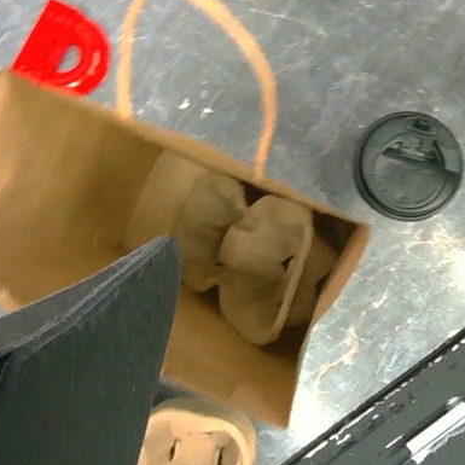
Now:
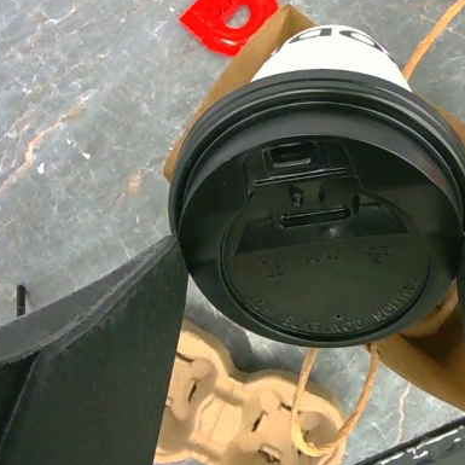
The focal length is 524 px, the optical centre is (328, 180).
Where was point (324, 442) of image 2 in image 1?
[235, 458]
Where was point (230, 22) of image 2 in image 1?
[60, 66]
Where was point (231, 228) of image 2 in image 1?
moved
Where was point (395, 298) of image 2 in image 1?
moved
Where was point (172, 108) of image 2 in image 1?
hidden
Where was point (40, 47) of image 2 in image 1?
out of view
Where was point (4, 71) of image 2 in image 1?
out of view
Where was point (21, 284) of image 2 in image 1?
out of view
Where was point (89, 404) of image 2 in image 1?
on the gripper
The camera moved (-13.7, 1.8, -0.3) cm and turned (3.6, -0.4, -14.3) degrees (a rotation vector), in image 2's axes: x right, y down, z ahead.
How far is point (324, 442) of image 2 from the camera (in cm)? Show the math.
Match in image 1: (235, 458)
Lens distortion: small
Without the rotation = (235, 458) rotated by (-3.6, 0.4, 14.3) degrees = (163, 468)
Shift in x = 163 - 324 = -161 px
Pixels from centre = 163 - 328 = -165 px
Depth = (focal length * move right - pixels from centre * move ahead) / shift = (524 * (-13.7) - (-165) * (-0.3)) / (-161) = (-7178.8 - 49.5) / (-161) = -7228.3 / (-161) = 44.9 cm
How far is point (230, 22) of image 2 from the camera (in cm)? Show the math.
Match in image 1: (60, 66)
Lens distortion: small
Without the rotation = (60, 66) rotated by (-3.6, 0.4, 14.3) degrees = (100, 39)
Shift in x = 100 - 230 = -130 px
Pixels from centre = 100 - 328 = -228 px
Depth = (focal length * move right - pixels from centre * move ahead) / shift = (524 * (-13.7) - (-228) * (-0.3)) / (-130) = (-7178.8 - 68.4) / (-130) = -7247.2 / (-130) = 55.7 cm
